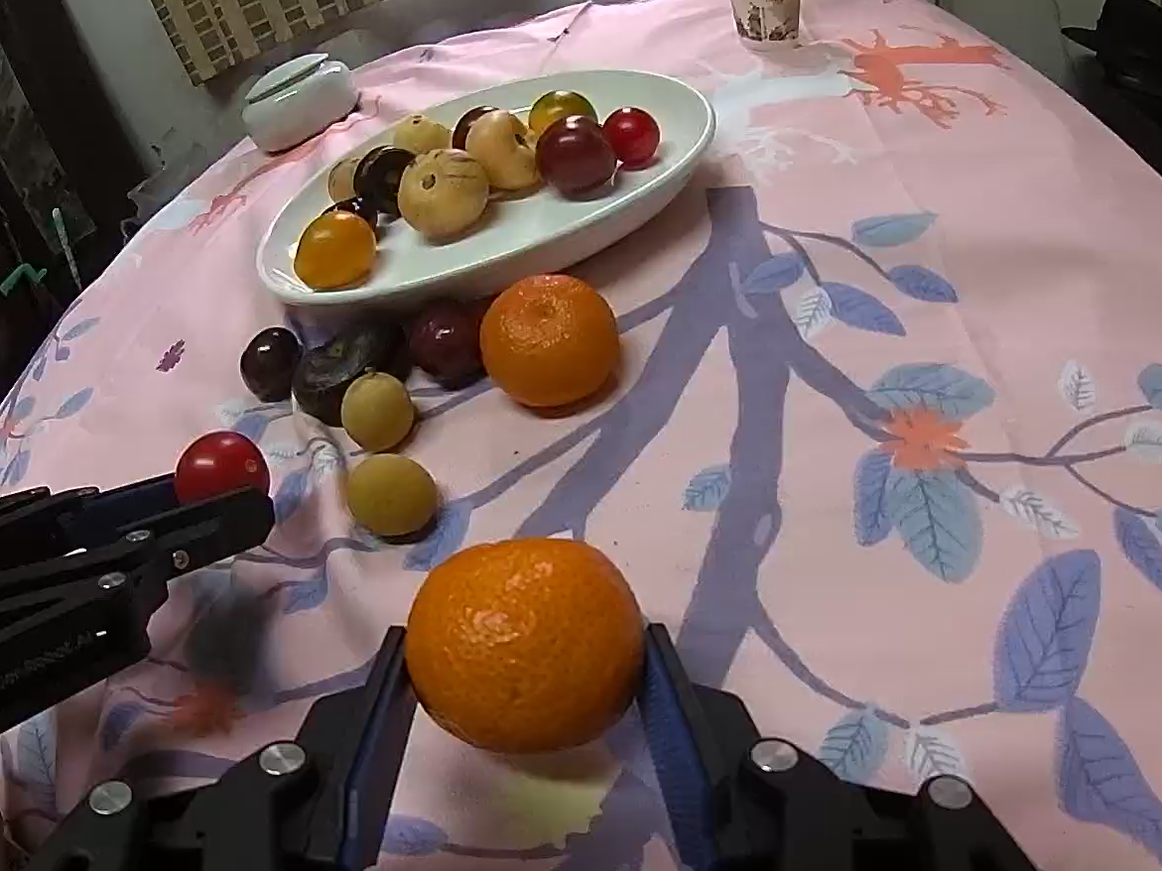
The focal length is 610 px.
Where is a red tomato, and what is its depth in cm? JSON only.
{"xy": [216, 463], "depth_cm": 17.3}
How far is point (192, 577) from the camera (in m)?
0.20
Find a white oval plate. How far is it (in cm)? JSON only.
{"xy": [569, 235], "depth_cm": 21.0}
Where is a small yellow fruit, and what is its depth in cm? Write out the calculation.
Location: (392, 495)
Edges: (351, 509), (432, 480)
Size in the image = sqrt((432 - 351)^2 + (509 - 480)^2) = 86 px
Physical size: about 2.6 cm
Distance from the camera = focal length * physical size / size in the image = 610 * 2.6 / 86 = 18.4 cm
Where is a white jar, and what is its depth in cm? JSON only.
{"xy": [310, 92], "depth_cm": 53.0}
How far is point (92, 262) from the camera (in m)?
1.38
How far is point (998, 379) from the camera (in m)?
0.15
